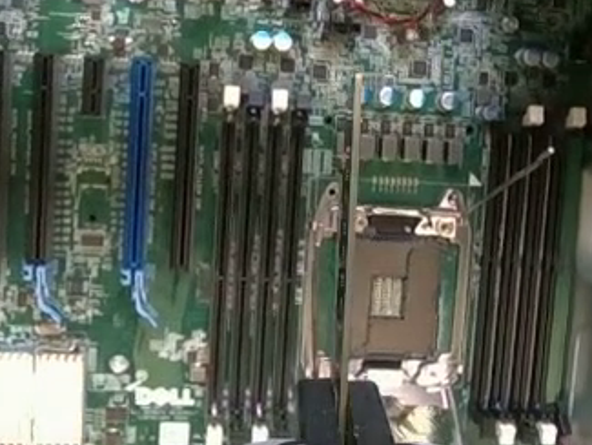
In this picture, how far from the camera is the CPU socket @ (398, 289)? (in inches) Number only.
13.4
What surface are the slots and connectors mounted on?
A green circuit board
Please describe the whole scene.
A green computer motherboard fills the view, with a processor socket in a metal frame and banks of long dark memory slots on both sides of it. Expansion slots, including a bright blue one, are on the left, and small electronic parts are scattered across the board. Dark gripper fingers reach in from the bottom edge, near a thin upright strip that crosses the socket.
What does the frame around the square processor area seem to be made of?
Shiny silver metal
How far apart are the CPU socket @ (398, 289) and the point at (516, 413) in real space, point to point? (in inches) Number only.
3.4
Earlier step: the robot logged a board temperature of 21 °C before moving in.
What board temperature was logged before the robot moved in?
The logged board temperature was 21 °C.
